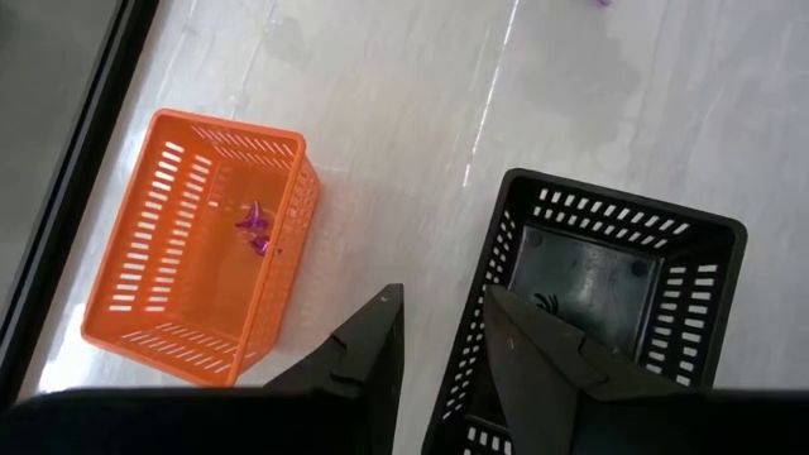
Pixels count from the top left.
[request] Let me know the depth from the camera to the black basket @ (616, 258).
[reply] 24.3 centimeters
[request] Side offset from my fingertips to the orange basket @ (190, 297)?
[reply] 17.1 centimeters to the left
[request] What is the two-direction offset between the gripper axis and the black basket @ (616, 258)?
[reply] 11.4 centimeters to the right; 4.3 centimeters down
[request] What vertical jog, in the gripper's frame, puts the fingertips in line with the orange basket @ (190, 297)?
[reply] 9.2 centimeters down
